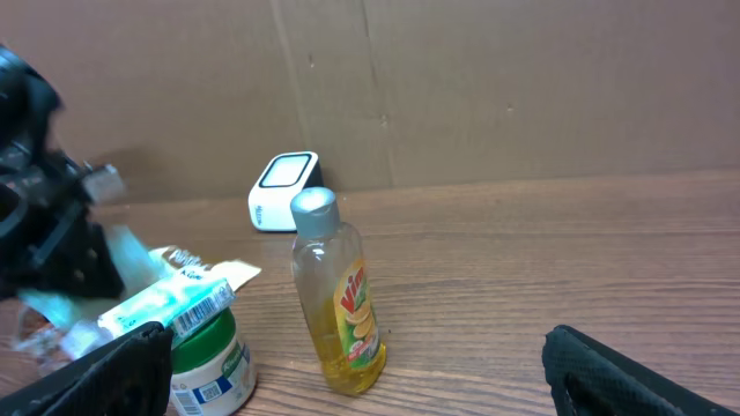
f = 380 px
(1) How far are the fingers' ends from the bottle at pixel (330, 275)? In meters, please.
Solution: Around 0.16 m, I'd say.
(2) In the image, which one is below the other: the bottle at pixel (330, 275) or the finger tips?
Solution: In the image, the finger tips are below the bottle at pixel (330, 275).
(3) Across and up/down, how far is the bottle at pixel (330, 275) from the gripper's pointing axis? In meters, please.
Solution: You'd move 0.03 m left and 0.08 m down.
